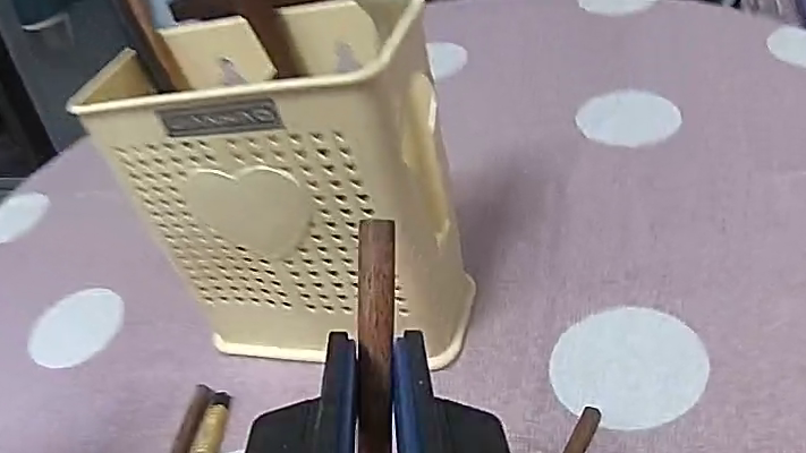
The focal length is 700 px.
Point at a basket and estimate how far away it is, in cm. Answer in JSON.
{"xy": [255, 184], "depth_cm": 26.7}
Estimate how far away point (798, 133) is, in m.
0.376
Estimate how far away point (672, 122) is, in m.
0.420
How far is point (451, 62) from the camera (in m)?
0.563
